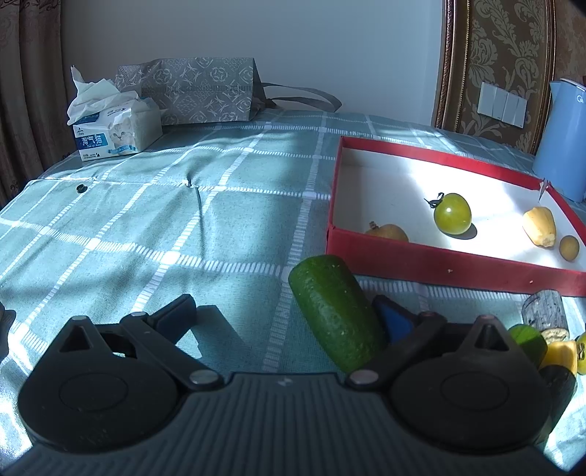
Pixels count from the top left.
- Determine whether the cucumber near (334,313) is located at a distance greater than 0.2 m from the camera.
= No.
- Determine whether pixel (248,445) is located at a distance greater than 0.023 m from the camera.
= Yes.
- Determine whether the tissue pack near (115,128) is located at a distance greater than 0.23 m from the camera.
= Yes.
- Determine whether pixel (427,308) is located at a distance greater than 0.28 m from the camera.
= No.
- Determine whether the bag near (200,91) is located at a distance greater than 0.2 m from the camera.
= Yes.
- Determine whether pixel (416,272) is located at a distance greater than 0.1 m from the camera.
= Yes.
